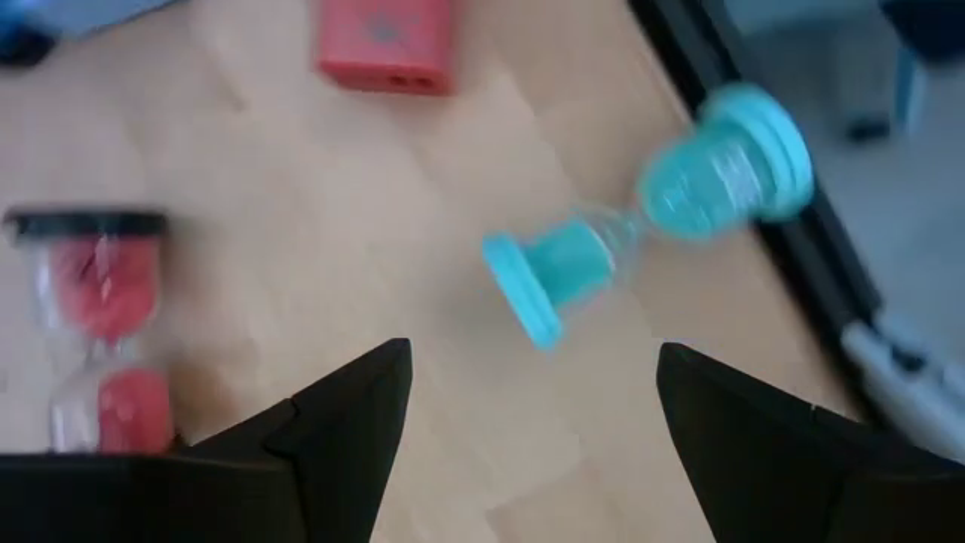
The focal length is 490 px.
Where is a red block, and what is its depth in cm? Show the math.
Position in the image: (385, 38)
Edges: (317, 48), (453, 48)
Size in the image = 453 - 317 = 136 px
Actual size: about 4.4 cm
Distance = focal length * actual size / size in the image = 490 * 4.4 / 136 = 15.9 cm
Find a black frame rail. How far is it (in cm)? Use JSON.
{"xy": [814, 243], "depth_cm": 17.8}
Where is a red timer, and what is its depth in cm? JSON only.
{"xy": [98, 323], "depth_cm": 16.9}
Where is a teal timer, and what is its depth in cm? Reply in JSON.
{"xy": [649, 227], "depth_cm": 18.5}
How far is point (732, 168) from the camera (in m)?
0.16
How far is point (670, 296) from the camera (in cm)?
18.6
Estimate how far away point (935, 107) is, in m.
0.17
